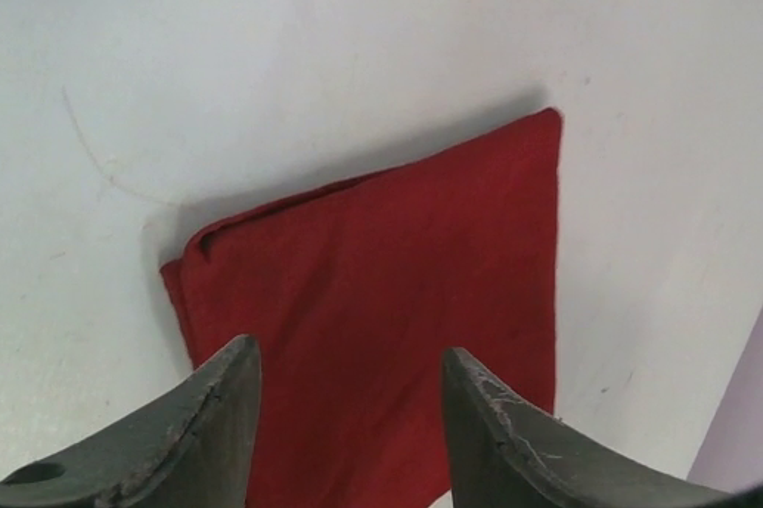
[request] Advance the TCP 9 cm along its approach direction: would it remain short of the cloth at pixel [390, 266]?
[reply] yes
[request] How far left/right must the TCP travel to sit in line with the cloth at pixel [390, 266]?
[reply] right by 2.0 cm
